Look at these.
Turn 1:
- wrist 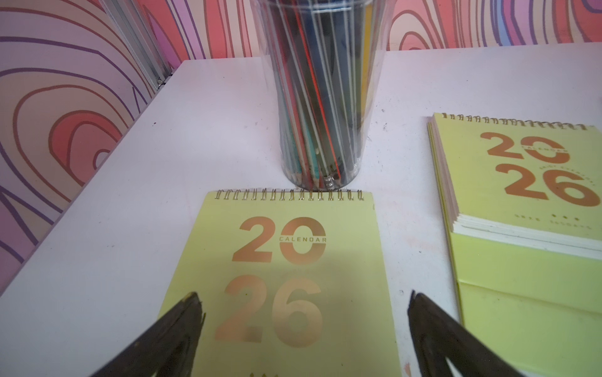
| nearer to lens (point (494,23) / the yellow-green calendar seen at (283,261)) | the yellow-green calendar seen at (283,261) |
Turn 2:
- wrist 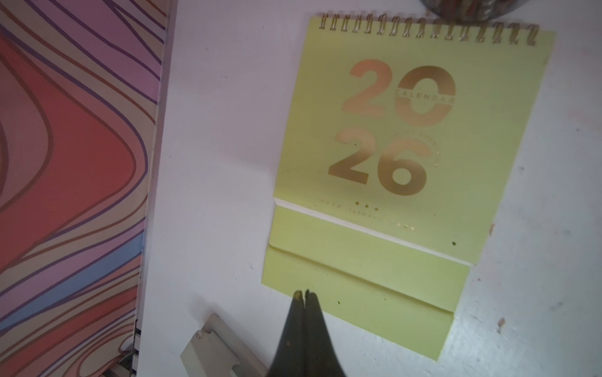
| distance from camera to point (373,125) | 5.8 in |
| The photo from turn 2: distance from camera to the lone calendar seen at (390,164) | 5.7 in |
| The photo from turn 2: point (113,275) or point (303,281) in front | point (303,281) |
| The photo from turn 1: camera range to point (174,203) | 8.0 in |
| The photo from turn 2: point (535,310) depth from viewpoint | 5.5 in |
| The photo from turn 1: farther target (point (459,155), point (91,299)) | point (459,155) |
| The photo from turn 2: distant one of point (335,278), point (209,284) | point (209,284) |
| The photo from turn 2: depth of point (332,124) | 6.1 in |
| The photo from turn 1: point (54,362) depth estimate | 5.3 in |
